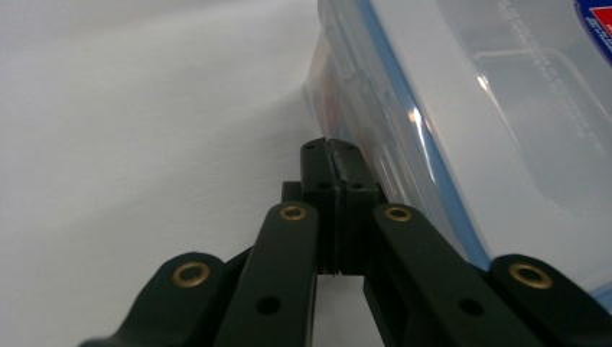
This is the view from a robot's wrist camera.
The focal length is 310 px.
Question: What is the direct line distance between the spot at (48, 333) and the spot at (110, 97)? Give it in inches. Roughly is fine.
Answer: Straight line: 4 in.

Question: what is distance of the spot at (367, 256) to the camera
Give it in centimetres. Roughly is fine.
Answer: It's 9 cm away.

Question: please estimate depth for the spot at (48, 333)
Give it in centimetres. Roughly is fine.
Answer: Approximately 10 cm.

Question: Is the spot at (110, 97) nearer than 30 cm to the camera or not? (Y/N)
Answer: Y

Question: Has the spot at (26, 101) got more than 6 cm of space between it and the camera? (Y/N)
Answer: Y

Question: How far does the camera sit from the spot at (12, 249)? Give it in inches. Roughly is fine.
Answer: Depth: 4 in.

